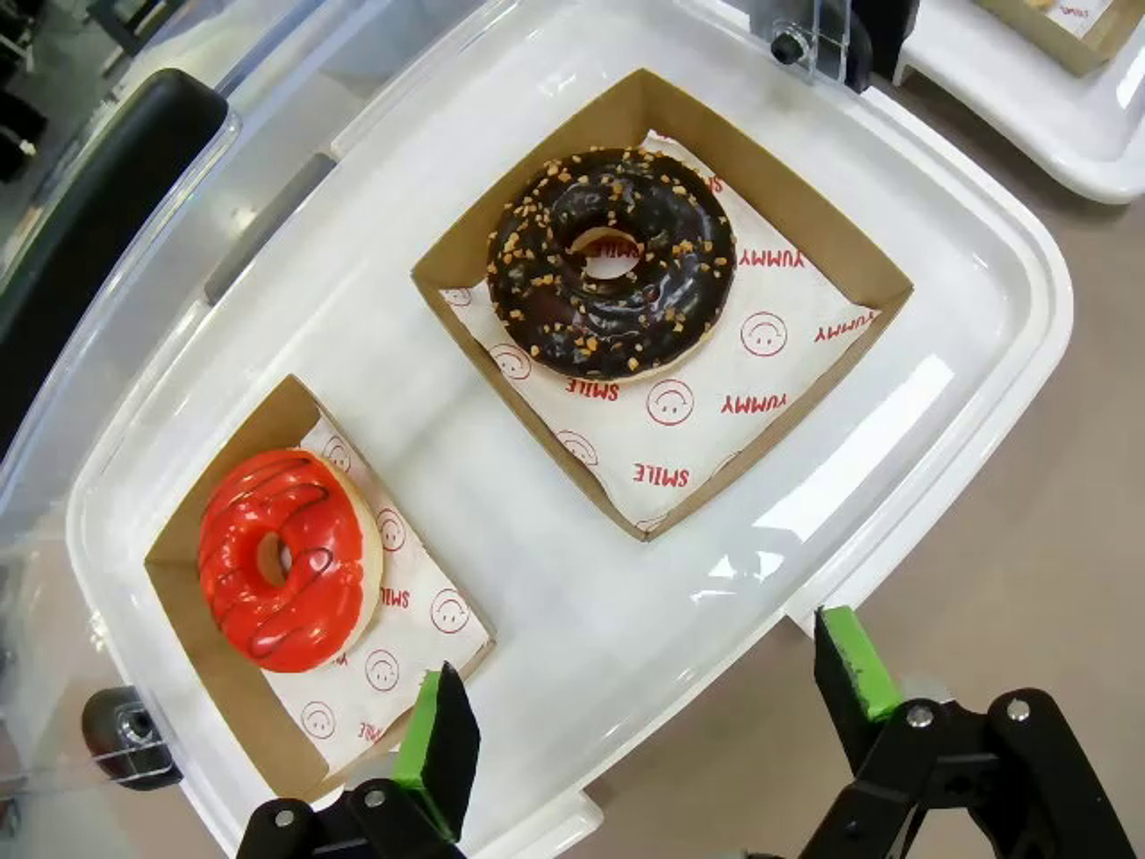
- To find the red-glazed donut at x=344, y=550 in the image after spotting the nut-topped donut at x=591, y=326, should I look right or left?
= left
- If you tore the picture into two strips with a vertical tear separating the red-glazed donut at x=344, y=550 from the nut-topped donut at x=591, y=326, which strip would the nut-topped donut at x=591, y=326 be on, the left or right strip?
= right
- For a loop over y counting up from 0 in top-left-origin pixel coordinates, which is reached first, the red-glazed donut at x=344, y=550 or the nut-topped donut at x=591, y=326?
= the nut-topped donut
